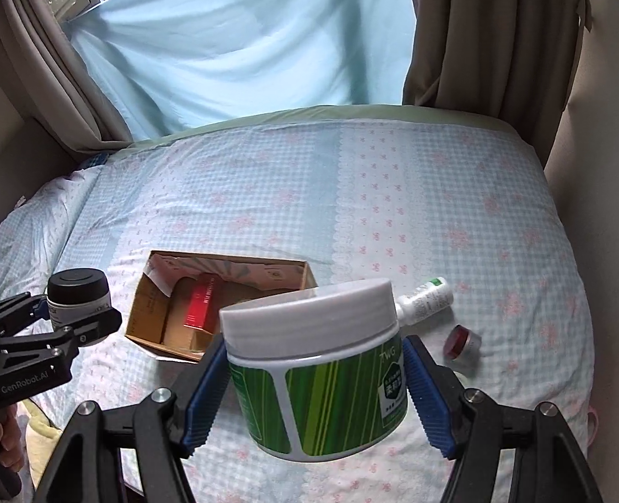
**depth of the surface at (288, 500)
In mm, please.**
302

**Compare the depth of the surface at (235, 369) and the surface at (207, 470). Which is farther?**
surface at (207, 470)

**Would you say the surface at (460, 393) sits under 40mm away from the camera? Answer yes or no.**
no

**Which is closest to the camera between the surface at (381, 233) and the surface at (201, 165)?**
surface at (381, 233)

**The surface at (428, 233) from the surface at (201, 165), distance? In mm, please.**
614

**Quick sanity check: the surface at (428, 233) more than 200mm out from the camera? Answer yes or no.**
yes

